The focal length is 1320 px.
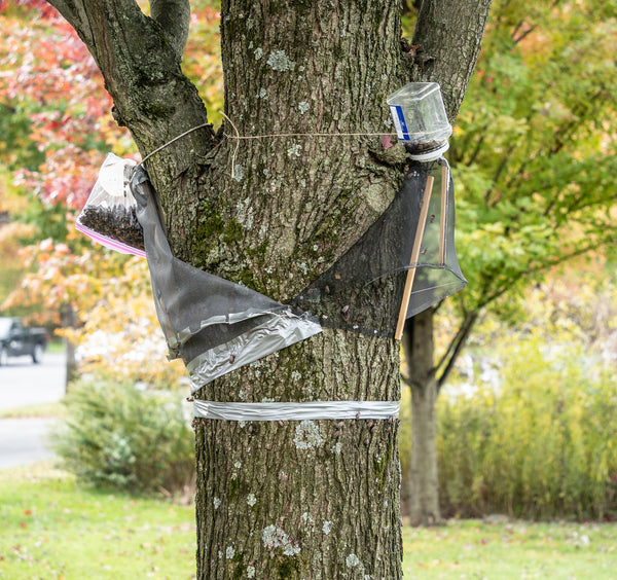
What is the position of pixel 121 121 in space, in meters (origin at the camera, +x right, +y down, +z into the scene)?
(-0.67, -0.60, 4.76)

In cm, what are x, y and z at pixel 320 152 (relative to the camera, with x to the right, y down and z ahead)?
(4, -44, 427)

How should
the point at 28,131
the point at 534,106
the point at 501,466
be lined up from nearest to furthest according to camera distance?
the point at 534,106 → the point at 501,466 → the point at 28,131

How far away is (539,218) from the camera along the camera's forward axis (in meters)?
11.7

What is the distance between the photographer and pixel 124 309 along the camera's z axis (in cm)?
1766

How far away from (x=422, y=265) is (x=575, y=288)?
21486 mm

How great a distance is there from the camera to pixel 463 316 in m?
14.0

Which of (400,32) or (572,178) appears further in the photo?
(572,178)

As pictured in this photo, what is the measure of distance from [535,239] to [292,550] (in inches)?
285

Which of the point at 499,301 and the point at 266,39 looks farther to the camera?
the point at 499,301

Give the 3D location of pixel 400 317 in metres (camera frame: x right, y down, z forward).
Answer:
(0.31, 0.09, 4.48)

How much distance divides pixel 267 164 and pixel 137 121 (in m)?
0.59

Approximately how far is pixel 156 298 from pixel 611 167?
7.73 m

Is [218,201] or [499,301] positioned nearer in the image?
[218,201]

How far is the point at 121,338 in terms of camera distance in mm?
18609

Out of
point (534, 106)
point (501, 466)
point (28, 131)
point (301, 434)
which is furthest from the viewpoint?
point (28, 131)

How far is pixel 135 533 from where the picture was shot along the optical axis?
11.9m

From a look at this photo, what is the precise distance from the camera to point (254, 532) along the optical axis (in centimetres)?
408

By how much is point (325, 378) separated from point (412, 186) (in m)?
0.76

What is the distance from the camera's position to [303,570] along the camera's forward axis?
4000 millimetres

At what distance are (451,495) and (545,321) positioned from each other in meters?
9.11

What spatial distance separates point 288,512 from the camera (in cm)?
405

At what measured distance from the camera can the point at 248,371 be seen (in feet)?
13.8
